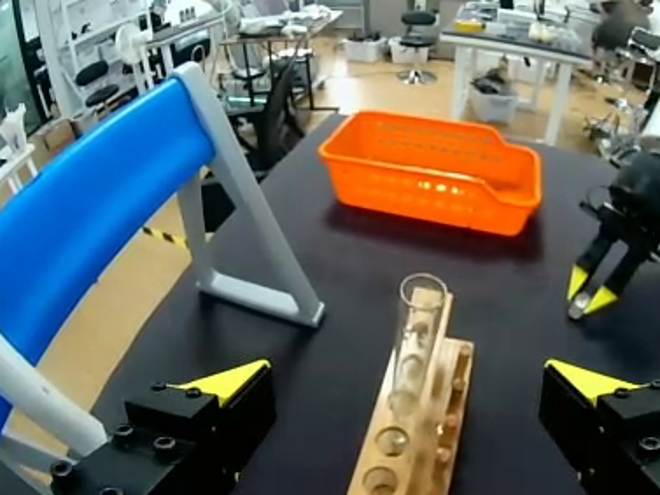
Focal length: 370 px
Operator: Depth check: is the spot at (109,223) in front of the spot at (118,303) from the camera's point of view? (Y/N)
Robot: Y
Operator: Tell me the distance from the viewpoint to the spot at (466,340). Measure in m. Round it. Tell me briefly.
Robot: Close to 0.36 m.
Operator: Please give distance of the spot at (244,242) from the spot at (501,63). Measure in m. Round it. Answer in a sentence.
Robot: I get 3.05 m.
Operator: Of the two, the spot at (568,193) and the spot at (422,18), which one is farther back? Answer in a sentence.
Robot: The spot at (422,18) is the more distant one.
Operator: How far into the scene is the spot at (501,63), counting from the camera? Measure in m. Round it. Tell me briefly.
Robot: 2.63 m from the camera.
